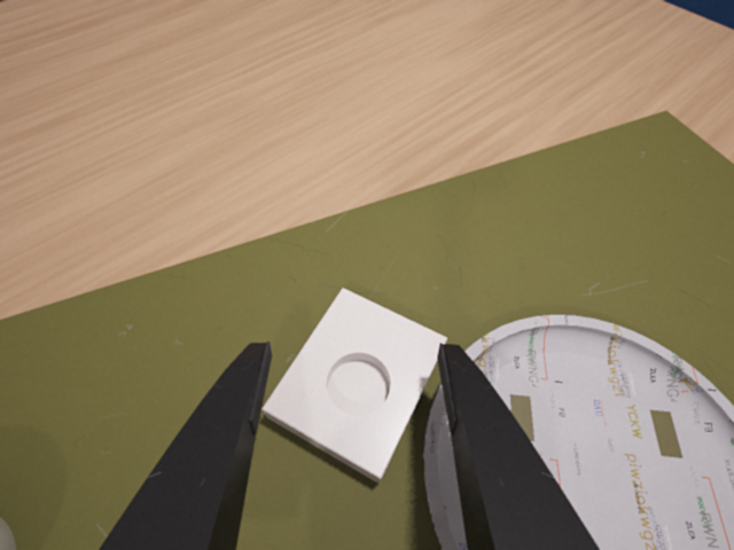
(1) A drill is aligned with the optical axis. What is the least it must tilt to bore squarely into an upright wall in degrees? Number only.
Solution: 57
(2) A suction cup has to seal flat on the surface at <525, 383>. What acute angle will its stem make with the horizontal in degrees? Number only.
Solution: 90
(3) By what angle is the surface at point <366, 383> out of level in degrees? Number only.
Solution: 0
